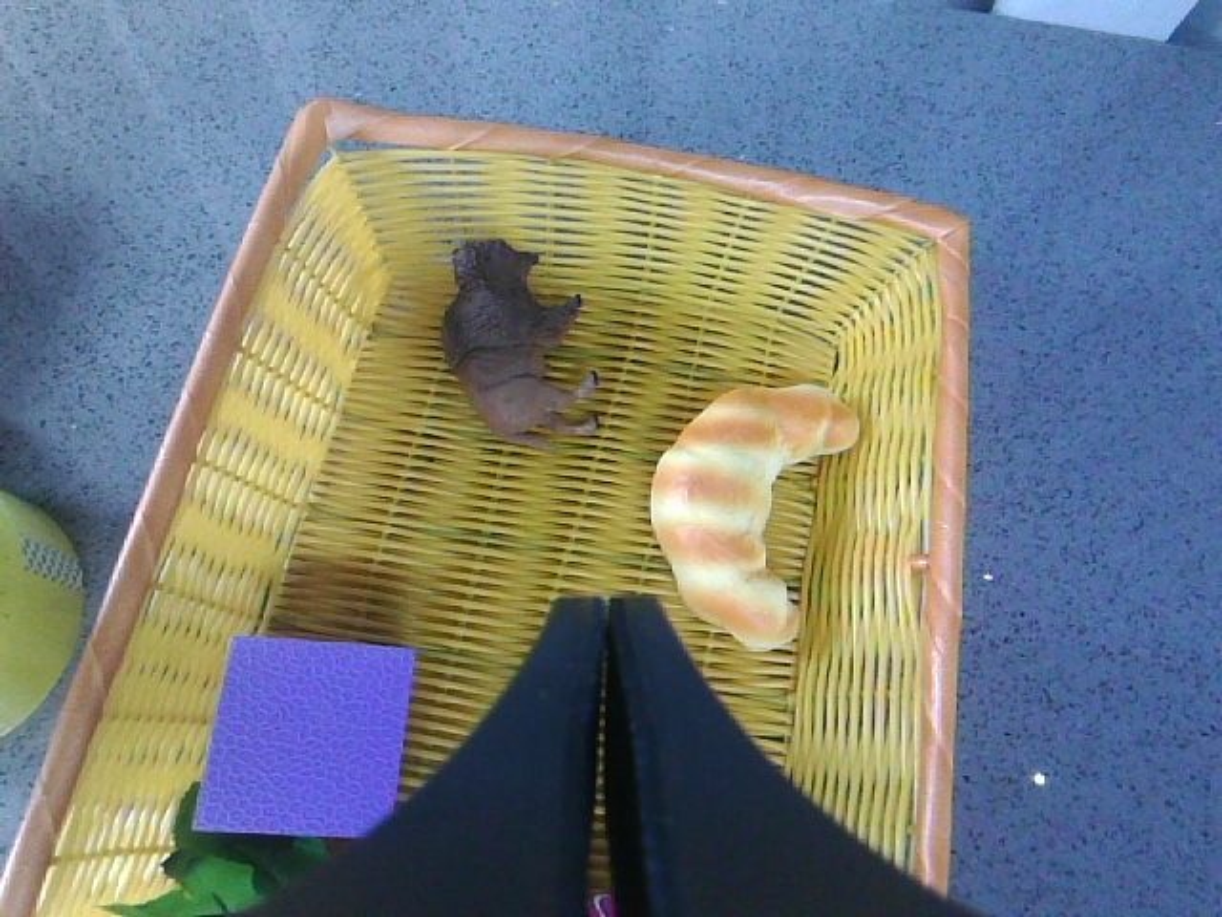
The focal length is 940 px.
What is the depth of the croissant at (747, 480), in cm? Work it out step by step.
Actual size ≈ 9.9 cm
Opposite edges: (705, 620), (776, 388)
Apparent size = √((776 − 705)² + (620 − 388)²) = 243 px
Depth = focal length × actual size / apparent size = 940 × 9.9 / 243 = 38.3 cm
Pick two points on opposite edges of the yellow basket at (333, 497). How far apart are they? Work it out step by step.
Actual size ≈ 29.1 cm
Opposite edges: (139, 506), (962, 538)
Apparent size = √((962 − 139)² + (538 − 506)²) = 824 px
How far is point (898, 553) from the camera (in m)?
0.358
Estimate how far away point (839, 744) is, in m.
0.355
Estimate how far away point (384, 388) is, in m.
0.413
